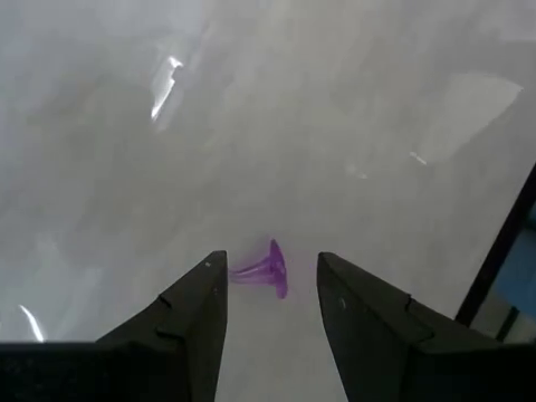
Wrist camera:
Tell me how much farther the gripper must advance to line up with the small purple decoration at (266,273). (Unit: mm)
34 millimetres

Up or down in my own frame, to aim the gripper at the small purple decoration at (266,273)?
down

